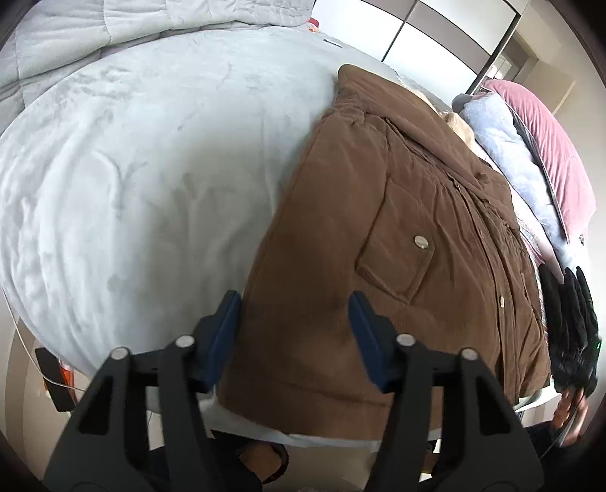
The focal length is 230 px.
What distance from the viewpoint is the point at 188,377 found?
5.9 centimetres

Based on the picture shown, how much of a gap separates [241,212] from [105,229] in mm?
103

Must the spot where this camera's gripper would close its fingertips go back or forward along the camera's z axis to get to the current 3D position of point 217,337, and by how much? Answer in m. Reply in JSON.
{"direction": "back", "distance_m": 0.053}

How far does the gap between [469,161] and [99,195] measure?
0.595 meters

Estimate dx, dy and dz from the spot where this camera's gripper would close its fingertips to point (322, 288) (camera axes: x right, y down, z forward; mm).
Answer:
(16, -9, 3)

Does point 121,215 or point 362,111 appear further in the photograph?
point 362,111

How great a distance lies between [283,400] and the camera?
103mm

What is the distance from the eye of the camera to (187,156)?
16.9cm

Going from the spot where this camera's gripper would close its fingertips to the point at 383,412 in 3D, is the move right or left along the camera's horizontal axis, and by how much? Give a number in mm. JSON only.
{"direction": "right", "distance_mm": 55}

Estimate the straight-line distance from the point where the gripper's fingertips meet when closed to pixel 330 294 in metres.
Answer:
0.022

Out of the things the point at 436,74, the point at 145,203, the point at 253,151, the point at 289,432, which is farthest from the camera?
the point at 436,74

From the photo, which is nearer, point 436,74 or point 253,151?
point 253,151

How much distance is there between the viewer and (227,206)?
16.6 cm

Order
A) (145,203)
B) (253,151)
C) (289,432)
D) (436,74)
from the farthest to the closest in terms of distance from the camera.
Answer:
(436,74) → (253,151) → (145,203) → (289,432)

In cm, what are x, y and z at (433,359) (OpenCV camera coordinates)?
(5.0, 4.1, 6.6)

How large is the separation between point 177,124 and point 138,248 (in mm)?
126

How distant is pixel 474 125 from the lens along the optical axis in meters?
0.494

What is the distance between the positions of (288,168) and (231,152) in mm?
54

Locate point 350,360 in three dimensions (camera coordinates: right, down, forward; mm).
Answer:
(32, 67, 120)

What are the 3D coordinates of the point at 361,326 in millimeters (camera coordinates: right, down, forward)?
(29, 35, 94)

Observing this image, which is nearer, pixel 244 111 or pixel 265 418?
pixel 265 418

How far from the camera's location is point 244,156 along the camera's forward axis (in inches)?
7.51

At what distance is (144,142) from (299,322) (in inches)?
7.55

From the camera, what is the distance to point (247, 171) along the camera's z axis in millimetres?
186

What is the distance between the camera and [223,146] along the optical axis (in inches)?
7.32

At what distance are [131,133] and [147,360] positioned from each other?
19.8cm

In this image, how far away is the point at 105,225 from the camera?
0.123 metres
